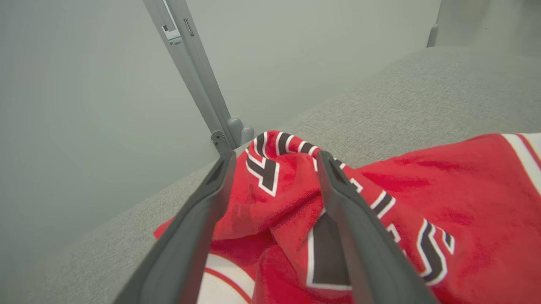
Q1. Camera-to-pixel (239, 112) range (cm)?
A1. 58

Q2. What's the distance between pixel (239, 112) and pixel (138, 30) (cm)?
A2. 29

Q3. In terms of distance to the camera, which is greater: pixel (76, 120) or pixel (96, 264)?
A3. pixel (76, 120)

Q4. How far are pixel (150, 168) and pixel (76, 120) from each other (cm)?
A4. 19

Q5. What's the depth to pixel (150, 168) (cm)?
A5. 53

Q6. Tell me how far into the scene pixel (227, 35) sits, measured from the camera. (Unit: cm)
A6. 46

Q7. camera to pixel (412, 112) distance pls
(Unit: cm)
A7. 29

